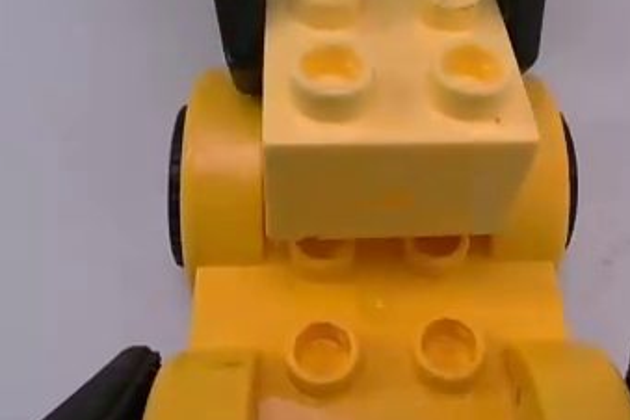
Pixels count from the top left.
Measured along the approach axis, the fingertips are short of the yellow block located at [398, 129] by 0.6 centimeters.
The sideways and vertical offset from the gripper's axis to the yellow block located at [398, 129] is 0.1 centimeters to the right and 3.5 centimeters up.
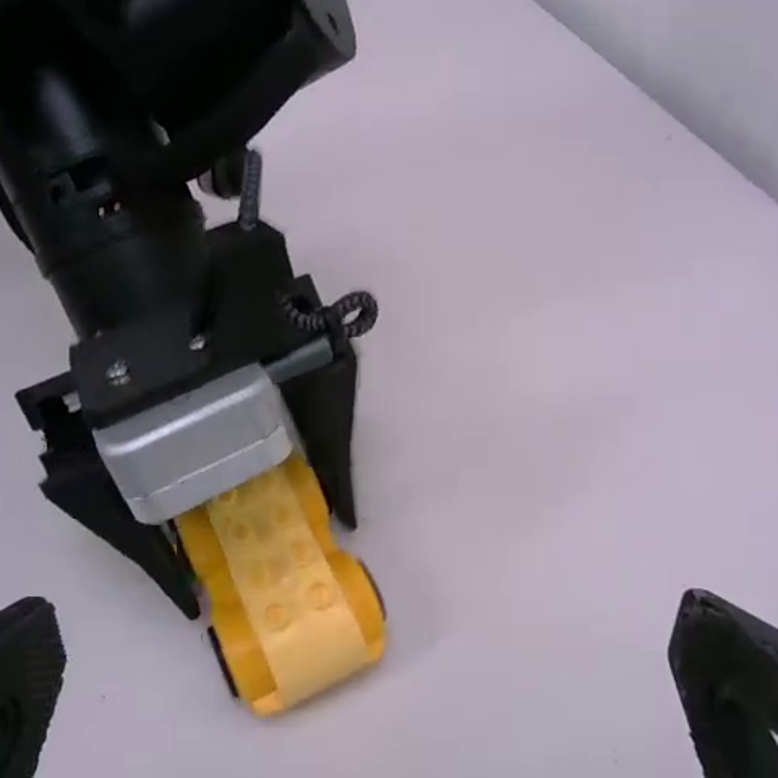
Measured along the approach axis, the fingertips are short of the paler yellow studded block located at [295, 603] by 9.0 centimeters.
